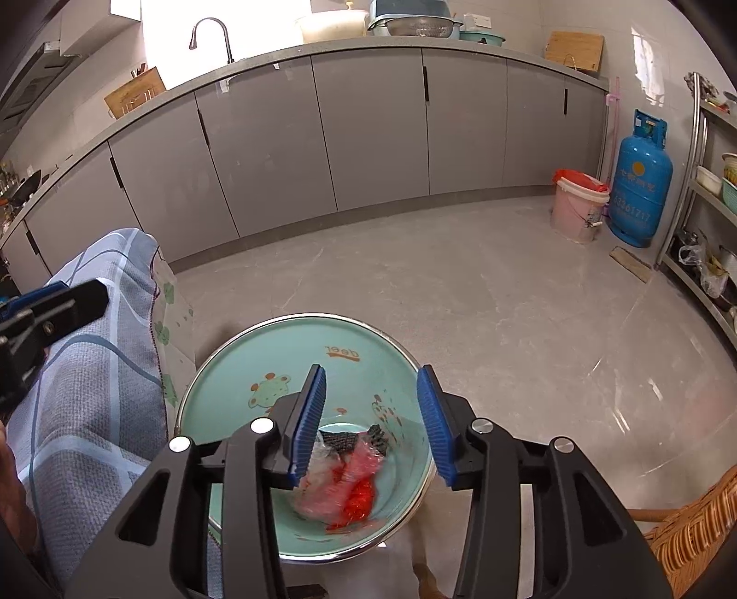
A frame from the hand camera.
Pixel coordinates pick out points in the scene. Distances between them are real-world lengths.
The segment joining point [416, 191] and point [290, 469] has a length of 121.4 centimeters.
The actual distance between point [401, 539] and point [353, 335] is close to 40.6 centimeters.
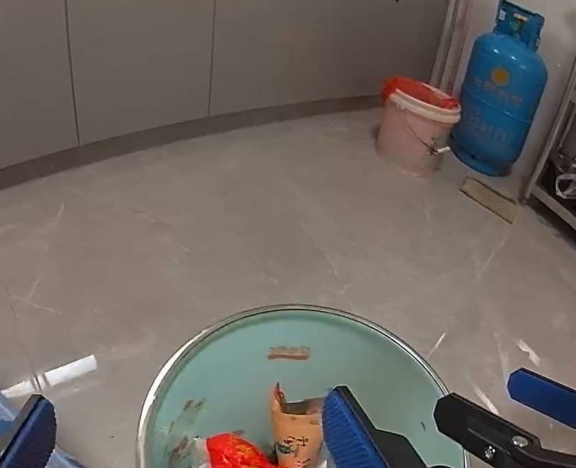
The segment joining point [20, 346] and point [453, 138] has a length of 161.0 centimeters.
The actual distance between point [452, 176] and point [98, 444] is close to 138.6 centimeters.
